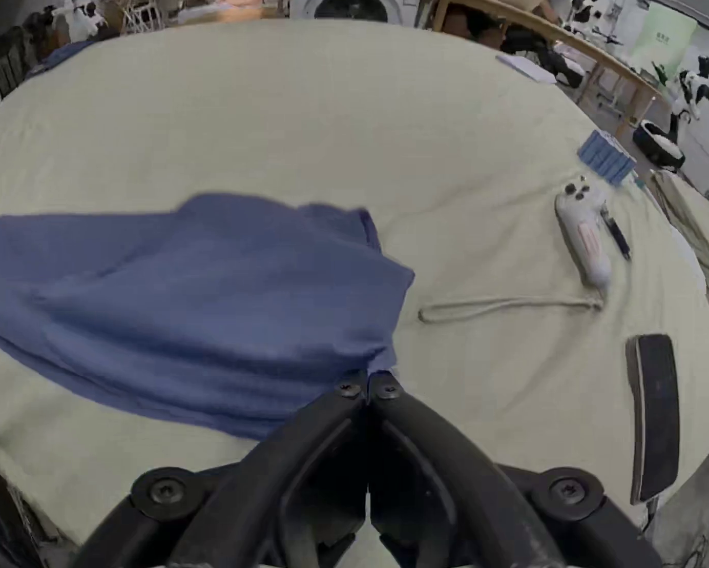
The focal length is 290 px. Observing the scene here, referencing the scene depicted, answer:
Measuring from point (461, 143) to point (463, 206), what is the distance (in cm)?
11.2

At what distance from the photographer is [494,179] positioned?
27.3cm

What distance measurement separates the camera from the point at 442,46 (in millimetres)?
550

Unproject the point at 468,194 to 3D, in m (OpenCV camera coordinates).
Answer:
(0.110, -0.084, 0.255)

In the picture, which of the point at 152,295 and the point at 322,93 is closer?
the point at 152,295

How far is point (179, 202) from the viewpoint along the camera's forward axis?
21.4 centimetres

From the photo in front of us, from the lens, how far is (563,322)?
198mm

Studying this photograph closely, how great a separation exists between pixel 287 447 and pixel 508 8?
1622 mm

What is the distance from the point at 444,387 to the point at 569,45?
176.4cm

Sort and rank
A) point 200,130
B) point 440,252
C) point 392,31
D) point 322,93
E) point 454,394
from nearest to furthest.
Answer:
1. point 454,394
2. point 440,252
3. point 200,130
4. point 322,93
5. point 392,31

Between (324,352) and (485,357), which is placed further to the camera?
(485,357)

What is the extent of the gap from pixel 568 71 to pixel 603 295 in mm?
4142

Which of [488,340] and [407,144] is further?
[407,144]

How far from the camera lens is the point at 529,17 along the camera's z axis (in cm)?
78.5

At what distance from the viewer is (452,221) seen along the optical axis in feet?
0.773

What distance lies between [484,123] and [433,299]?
0.297 m

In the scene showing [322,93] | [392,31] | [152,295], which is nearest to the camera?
[152,295]

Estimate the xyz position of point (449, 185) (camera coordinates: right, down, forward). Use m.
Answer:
(0.091, -0.092, 0.257)

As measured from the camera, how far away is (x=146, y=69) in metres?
0.366

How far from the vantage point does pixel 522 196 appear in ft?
0.872

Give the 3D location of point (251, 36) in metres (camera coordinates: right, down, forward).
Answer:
(-0.250, -0.559, 0.476)

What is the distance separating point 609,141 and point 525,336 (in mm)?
431

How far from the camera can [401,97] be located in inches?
13.48
